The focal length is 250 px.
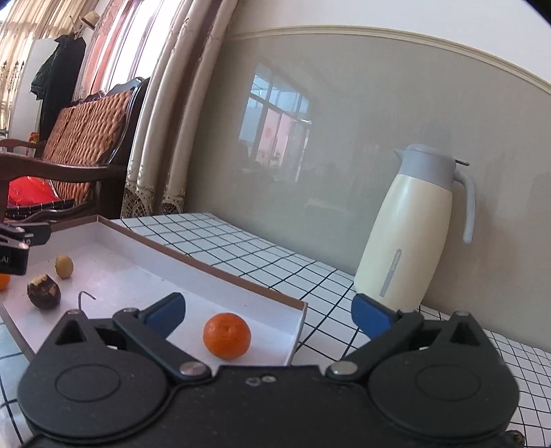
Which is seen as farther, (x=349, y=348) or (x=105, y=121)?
(x=105, y=121)

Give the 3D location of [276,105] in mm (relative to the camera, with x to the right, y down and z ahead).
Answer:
(14, -324, 585)

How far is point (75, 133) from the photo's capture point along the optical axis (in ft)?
3.21

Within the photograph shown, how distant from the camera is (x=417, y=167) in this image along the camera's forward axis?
348mm

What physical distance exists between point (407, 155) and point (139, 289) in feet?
1.45

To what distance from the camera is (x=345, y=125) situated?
505mm

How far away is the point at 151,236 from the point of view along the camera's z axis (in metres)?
0.44

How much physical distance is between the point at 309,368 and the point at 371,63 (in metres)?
0.61

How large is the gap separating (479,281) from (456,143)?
11.06 inches

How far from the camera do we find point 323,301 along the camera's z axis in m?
0.38

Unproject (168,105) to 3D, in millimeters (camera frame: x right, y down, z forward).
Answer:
(-281, -355, 603)

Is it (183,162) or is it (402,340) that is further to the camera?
(183,162)

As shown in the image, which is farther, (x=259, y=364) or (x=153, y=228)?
(x=153, y=228)

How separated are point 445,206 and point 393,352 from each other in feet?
1.22

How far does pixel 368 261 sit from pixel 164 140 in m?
0.60

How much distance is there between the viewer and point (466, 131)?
370 millimetres

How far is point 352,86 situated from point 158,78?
0.53 meters

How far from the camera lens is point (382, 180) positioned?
47.7 cm

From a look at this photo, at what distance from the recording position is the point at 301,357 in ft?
0.82

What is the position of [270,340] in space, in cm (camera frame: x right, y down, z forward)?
(0.0, 11.2, 25.6)

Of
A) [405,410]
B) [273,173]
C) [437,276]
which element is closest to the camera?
[405,410]

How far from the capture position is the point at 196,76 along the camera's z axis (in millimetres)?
594

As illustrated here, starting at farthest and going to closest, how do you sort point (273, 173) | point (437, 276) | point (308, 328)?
point (273, 173) → point (437, 276) → point (308, 328)
